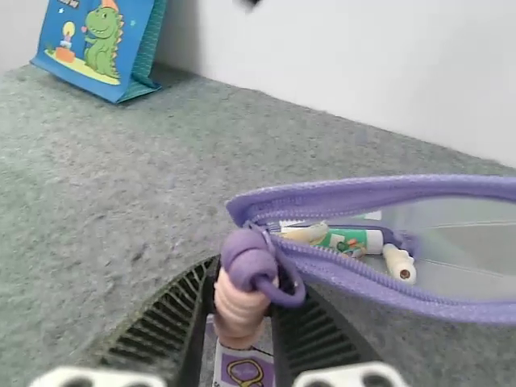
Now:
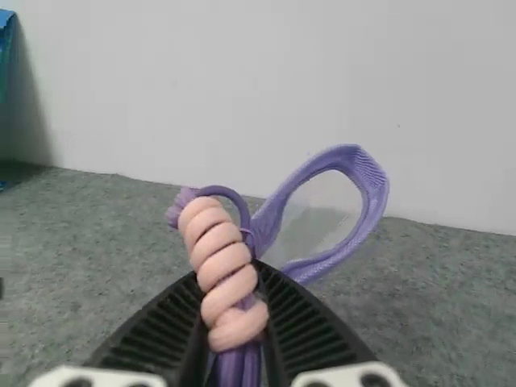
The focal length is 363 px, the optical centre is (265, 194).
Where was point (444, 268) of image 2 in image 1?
out of view
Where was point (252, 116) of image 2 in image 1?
[427, 34]
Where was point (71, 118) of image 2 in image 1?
[223, 25]
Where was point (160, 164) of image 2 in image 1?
[303, 85]
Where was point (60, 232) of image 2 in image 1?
[203, 139]
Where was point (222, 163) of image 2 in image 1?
[374, 90]
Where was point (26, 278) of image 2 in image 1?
[171, 176]
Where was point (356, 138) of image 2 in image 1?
out of view
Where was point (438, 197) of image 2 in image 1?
out of view
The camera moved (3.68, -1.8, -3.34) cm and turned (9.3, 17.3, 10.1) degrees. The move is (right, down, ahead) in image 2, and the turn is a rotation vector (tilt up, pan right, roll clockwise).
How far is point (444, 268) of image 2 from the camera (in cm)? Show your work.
Same point in image 1: out of view, so can't triangulate
Estimated depth ≈ 41.8 cm
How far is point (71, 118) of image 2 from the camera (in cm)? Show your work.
Same point in image 1: (223, 25)
Lens distortion: small
Corrected for the turn = (223, 25) rotated by (-9.3, -17.3, -10.1) degrees = (85, 100)
Disparity in y = 100 - 118 = -18 px
Pixels from centre = 100 - 194 = -94 px
Depth = (focal length · move down - pixels from centre · move ahead) / disparity = (363 · (-1.8) - (-94) · (-3.34)) / (-18) = (-653.4 - 313.96) / (-18) = -967.36 / (-18) = 53.7 cm
